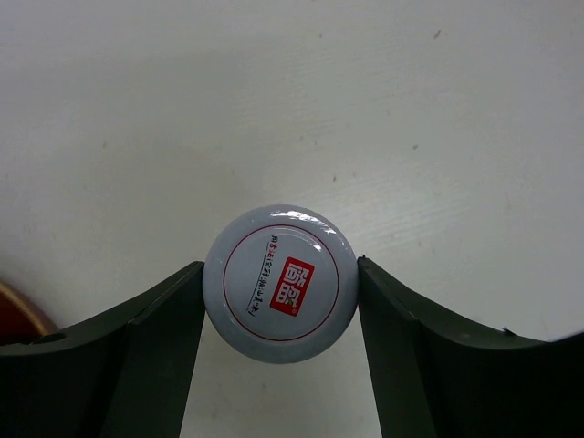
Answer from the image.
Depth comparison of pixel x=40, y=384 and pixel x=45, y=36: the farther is pixel x=45, y=36.
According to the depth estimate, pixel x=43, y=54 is 10.3 inches from the camera.
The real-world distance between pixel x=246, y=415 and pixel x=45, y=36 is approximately 12.1 inches.
